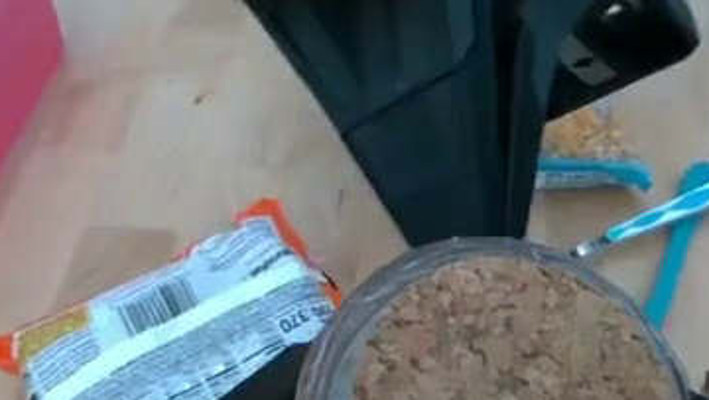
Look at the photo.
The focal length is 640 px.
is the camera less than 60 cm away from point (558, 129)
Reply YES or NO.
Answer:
YES
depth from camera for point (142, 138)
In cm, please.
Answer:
36.7 cm
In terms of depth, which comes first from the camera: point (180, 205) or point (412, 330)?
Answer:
point (412, 330)
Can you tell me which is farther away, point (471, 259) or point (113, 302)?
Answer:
point (113, 302)
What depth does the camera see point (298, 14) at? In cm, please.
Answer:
13.0 cm
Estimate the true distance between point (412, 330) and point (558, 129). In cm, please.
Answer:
27.8 cm
